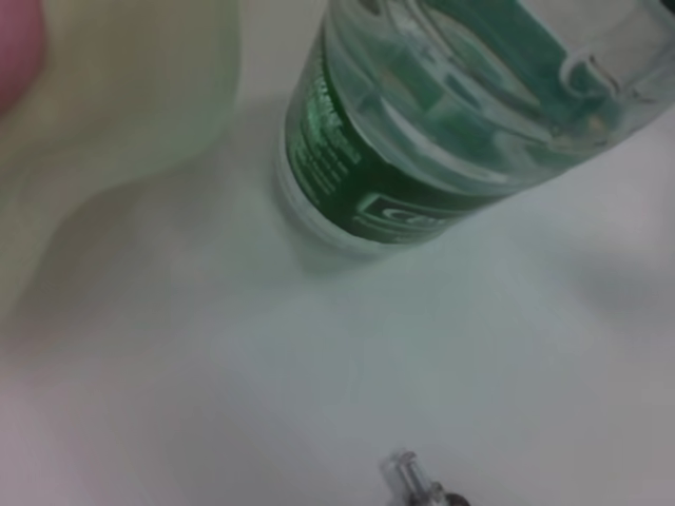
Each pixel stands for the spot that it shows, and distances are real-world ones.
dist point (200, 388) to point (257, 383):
17 mm
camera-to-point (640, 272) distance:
224 mm
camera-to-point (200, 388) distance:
188 mm
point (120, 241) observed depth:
191 mm
